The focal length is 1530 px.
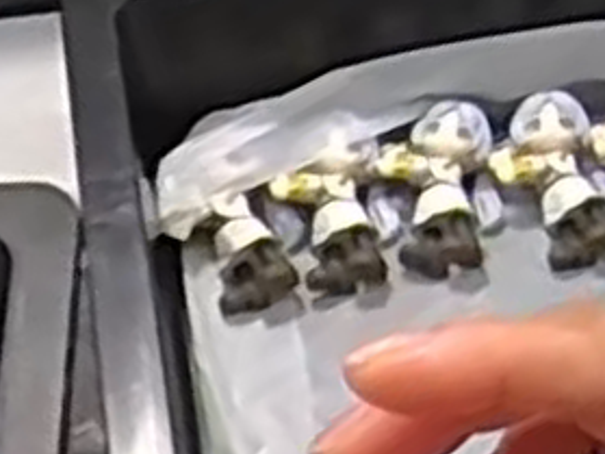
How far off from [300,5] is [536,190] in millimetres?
113

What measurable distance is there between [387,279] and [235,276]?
4.9cm

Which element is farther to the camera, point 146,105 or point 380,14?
point 380,14

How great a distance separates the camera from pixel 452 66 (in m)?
0.508

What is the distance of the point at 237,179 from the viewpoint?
19.66 inches

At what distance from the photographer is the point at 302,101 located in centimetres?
50.4

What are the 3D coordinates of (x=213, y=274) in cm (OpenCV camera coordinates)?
(-2.8, 1.5, 49.6)

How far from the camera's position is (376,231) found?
1.671 feet

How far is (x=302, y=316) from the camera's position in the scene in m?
0.493

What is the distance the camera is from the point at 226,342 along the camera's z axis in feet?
1.589

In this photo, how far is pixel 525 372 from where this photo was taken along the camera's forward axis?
23.8 cm

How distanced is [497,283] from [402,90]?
7.2 cm

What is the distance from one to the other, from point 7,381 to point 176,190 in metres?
0.120

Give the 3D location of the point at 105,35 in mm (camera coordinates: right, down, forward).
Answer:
(-58, -56, 457)

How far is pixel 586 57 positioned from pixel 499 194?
0.184ft

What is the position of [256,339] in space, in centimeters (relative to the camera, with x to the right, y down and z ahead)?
(-1.4, 3.5, 48.6)

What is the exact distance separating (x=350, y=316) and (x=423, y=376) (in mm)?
254

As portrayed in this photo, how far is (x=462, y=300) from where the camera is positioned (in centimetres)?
49.2

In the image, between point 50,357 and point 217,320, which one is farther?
point 217,320

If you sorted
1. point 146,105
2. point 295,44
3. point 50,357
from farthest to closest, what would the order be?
1. point 295,44
2. point 146,105
3. point 50,357

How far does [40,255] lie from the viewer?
408 mm

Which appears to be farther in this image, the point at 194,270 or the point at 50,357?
the point at 194,270

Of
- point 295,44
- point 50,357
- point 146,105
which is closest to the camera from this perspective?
point 50,357
